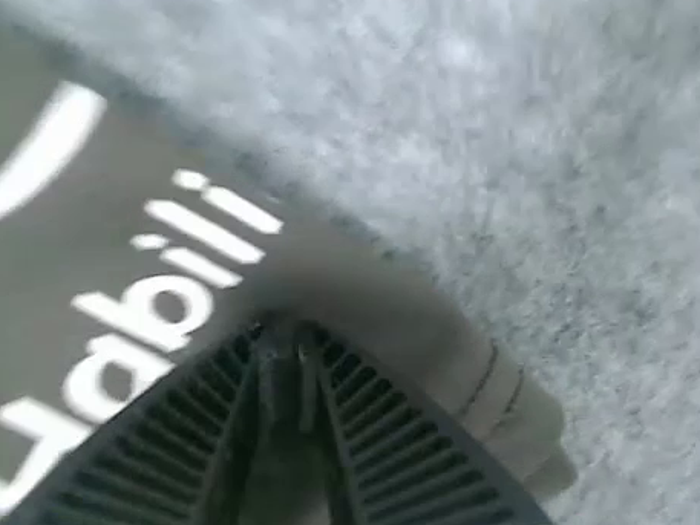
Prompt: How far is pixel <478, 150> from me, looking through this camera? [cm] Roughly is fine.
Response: I'd say 13 cm.

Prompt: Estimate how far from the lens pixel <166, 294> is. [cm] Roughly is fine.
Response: The camera is 12 cm from pixel <166, 294>.

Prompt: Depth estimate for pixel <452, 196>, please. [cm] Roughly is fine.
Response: Its depth is about 13 cm.

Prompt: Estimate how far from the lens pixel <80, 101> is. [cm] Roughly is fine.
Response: Estimated at 11 cm.

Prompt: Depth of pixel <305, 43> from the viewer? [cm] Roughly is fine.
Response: 12 cm from the camera.

